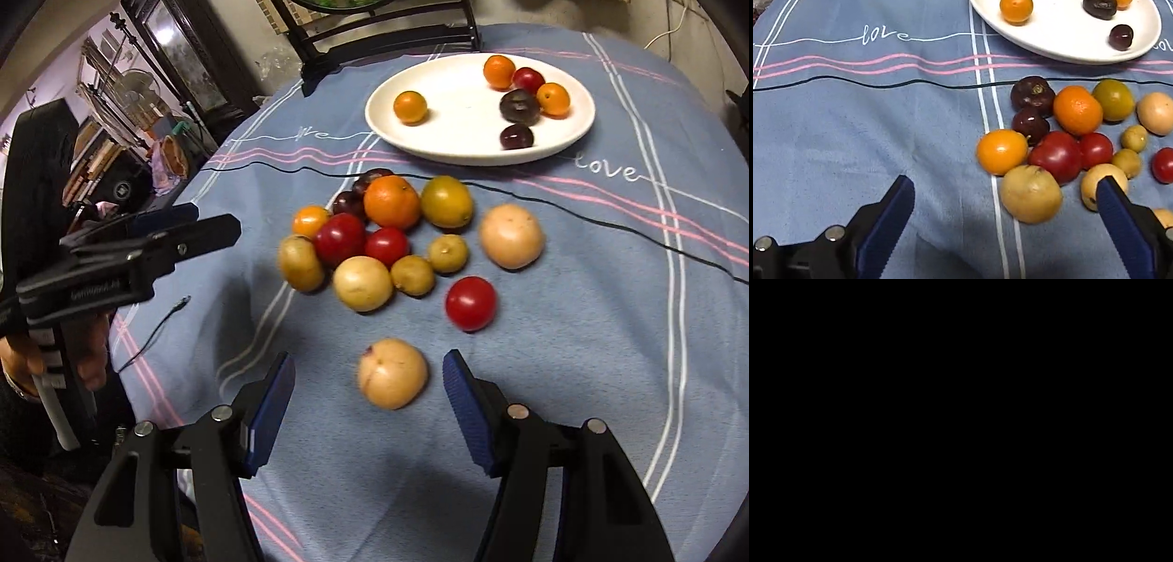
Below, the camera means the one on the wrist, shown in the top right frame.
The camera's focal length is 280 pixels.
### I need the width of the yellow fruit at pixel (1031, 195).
~3.9 centimeters

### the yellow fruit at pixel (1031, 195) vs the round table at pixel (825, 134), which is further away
the round table

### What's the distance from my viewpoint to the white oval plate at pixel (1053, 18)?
~32.1 centimeters

